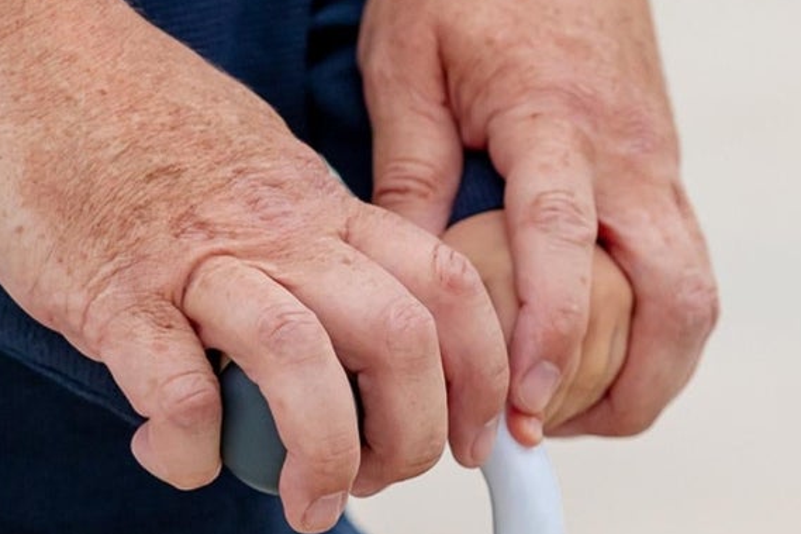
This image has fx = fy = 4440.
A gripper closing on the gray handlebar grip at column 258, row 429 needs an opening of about 3.7 cm.
